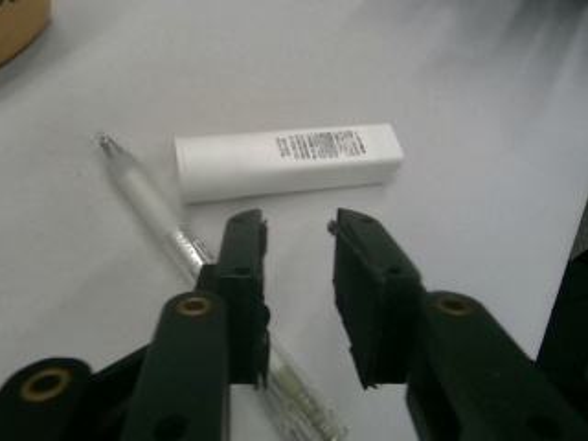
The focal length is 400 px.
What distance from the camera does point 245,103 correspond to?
0.595ft

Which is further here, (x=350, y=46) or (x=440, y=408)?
(x=350, y=46)

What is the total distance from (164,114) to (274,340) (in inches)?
4.15

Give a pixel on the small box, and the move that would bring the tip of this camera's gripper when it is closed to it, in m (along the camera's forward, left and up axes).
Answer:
[287,162], offset (0.031, 0.002, 0.028)

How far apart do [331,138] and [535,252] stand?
0.331 ft

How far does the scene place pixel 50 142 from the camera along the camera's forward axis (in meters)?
0.151

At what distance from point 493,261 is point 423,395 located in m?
0.118

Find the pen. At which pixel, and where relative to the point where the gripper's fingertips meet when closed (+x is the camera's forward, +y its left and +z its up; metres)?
(144,197), offset (0.033, 0.056, 0.016)

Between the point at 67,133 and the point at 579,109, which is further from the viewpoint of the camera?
the point at 579,109

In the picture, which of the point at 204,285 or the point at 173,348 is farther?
the point at 204,285

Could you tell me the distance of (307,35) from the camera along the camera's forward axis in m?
0.212

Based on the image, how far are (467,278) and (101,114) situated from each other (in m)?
0.165

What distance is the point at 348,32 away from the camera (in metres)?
0.220

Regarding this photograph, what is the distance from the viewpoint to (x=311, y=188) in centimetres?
15.9

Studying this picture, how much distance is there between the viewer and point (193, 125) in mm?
170

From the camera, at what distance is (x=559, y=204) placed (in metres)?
0.193

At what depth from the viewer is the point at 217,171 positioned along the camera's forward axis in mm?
137

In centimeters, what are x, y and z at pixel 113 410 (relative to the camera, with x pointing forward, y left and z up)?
(6.0, 2.9, -3.0)

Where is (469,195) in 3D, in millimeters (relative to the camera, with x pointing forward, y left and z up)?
(185, -77, 11)
